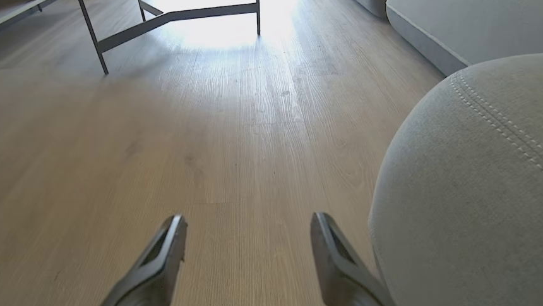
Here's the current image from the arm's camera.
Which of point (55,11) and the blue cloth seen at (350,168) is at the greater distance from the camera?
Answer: I can't answer that: there isn't a blue cloth in the photo.
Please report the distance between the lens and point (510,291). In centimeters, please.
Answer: Approximately 19.6 centimetres.
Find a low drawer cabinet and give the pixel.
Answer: There isn't a low drawer cabinet in this view.
